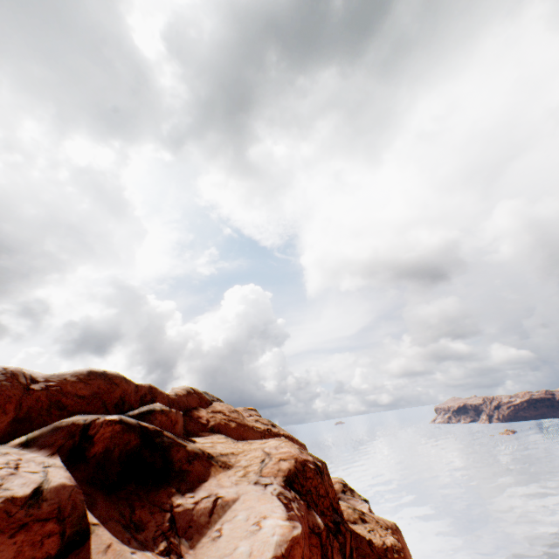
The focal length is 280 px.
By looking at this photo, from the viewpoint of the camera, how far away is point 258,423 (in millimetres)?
38031

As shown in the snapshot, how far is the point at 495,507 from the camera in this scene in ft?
210

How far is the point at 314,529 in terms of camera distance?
16.0 m

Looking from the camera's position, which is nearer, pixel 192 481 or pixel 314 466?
pixel 192 481

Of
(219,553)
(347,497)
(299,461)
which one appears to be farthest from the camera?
(347,497)

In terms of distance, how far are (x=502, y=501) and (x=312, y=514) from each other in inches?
3166

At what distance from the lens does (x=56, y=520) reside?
11305 mm

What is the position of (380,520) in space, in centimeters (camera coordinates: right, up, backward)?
(1040, -2481, -2881)

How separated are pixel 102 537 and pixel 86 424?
7.10 meters

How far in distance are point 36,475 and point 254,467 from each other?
12720 millimetres

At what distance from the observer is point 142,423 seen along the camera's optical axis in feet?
64.2

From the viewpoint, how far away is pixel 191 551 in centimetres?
1338

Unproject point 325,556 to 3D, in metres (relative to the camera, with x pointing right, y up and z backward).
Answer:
(2.52, -15.24, -15.36)

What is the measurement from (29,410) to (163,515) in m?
12.3

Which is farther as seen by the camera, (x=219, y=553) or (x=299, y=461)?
(x=299, y=461)

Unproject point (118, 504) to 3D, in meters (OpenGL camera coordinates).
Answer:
(-8.25, -11.51, -14.30)

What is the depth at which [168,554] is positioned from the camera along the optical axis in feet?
40.5

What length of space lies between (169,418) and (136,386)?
4998mm

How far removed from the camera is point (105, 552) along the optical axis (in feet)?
36.3

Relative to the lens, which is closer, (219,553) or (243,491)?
(219,553)

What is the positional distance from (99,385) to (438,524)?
250ft

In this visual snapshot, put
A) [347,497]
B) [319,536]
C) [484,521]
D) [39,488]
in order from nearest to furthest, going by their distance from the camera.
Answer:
[39,488]
[319,536]
[347,497]
[484,521]

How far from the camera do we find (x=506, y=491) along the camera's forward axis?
71688 mm
